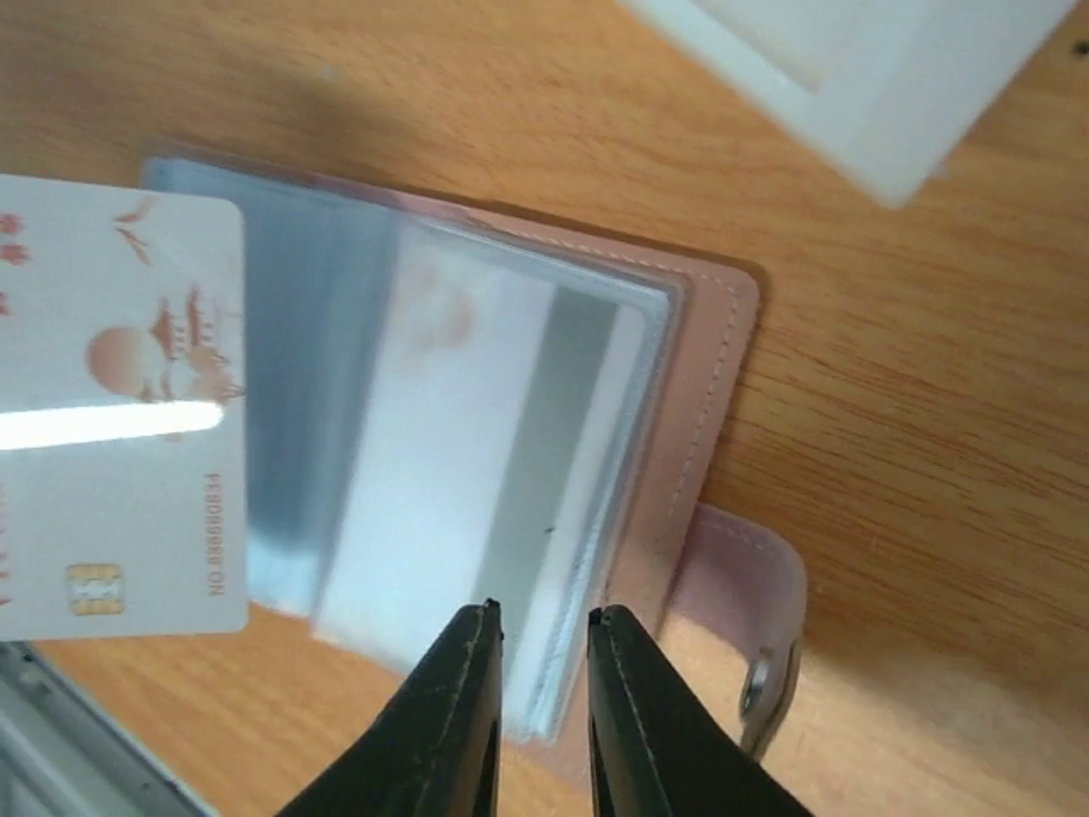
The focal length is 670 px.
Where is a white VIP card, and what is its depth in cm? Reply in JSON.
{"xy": [123, 365], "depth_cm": 11.2}
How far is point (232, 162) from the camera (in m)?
0.162
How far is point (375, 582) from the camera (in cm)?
14.4
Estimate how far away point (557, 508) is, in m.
0.125
